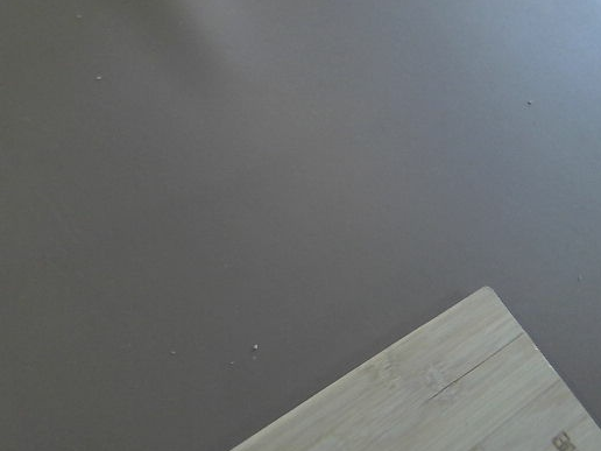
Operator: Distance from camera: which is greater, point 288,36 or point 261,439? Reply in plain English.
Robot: Out of point 288,36 and point 261,439, the one further from the camera is point 288,36.
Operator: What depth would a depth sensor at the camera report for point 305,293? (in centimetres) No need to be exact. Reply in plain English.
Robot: Measured from the camera, point 305,293 is 32 centimetres away.
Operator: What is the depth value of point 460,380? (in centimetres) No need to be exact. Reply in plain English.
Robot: Point 460,380 has a depth from the camera of 30 centimetres.
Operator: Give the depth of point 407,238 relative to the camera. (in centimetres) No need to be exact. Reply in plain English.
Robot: From where the picture was taken, point 407,238 is about 35 centimetres away.
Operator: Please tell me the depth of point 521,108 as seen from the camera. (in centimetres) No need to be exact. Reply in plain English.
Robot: The image puts point 521,108 at a depth of 41 centimetres.
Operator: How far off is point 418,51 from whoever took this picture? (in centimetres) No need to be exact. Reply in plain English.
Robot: The depth of point 418,51 is 42 centimetres.
